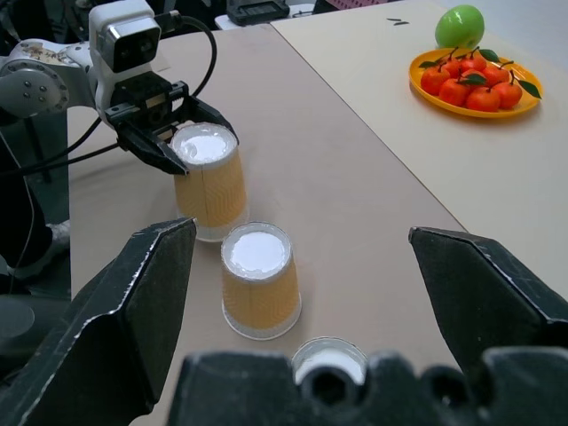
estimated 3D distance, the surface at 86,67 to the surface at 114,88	1.7 inches
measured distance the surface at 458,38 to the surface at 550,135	9.0 inches
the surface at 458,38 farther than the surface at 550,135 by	4.5 inches
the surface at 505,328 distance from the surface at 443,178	15.2 inches
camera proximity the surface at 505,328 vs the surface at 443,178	The surface at 505,328
